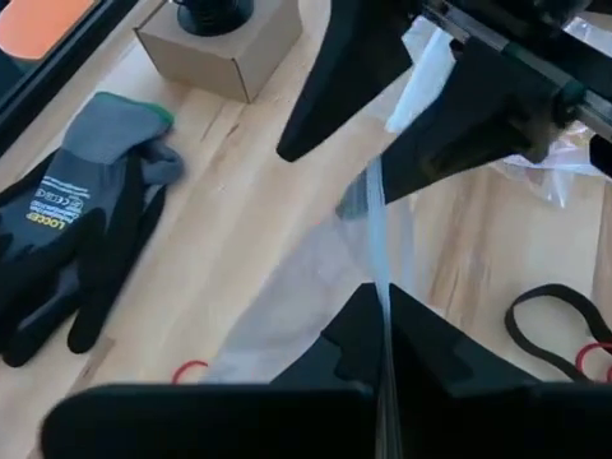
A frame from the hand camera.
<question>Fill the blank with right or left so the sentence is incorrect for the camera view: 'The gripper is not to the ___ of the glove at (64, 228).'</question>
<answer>right</answer>
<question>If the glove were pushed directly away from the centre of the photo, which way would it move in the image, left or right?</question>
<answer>left</answer>
